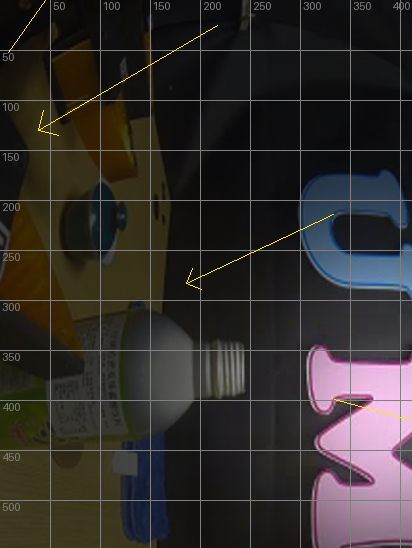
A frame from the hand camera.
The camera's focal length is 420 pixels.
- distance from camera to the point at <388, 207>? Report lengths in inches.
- 29.4 in.
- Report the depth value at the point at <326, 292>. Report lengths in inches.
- 28.1 in.
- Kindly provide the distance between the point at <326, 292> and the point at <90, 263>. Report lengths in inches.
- 18.5 in.
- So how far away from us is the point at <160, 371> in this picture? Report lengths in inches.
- 6.7 in.
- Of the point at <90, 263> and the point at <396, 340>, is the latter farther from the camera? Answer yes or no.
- Yes.
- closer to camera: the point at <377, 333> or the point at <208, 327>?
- The point at <377, 333>.
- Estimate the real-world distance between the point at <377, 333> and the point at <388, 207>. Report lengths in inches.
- 10.9 in.
